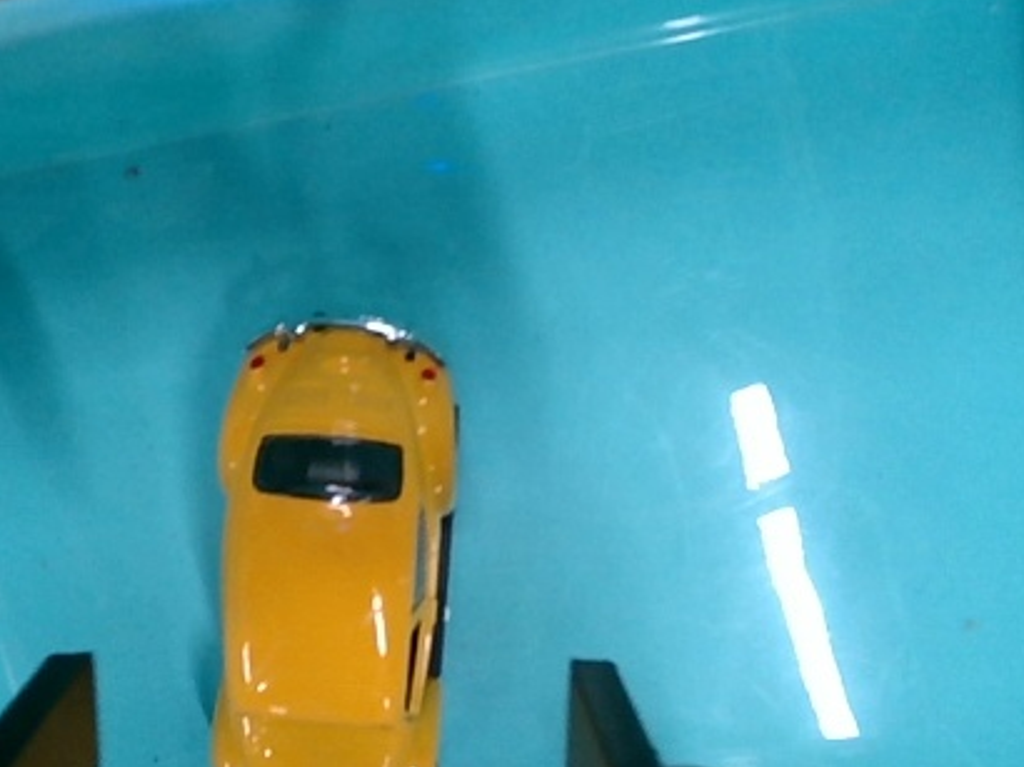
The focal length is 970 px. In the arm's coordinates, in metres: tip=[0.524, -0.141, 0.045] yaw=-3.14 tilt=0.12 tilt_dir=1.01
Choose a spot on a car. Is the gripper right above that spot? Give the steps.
Car: pixel (333, 578)
Going straight down, the gripper lands at: (347, 655)
Error right in the picture ≈ -0.003 m
Error up in the picture ≈ 0.014 m
Picture right, in the arm's axes = (cos(yaw), sin(yaw)) = (cos(-3.14), sin(-3.14)) = (-1.000, -0.002)
Picture up, in the arm's axes = (-sin(yaw), cos(yaw)) = (0.002, -1.000)
Move = error right · picture right + error up · picture up = -0.003 · (-1.000, -0.002) + 0.014 · (0.002, -1.000) = (0.003, -0.014) m
Target = tip + move = (0.524, -0.141) + (0.003, -0.014) = (0.527, -0.155) m
Distance to move = √(0.003² + (-0.014)²) = 0.014 m
Lined up (within 0.02 m)? 0.014 < 0.02, so yes
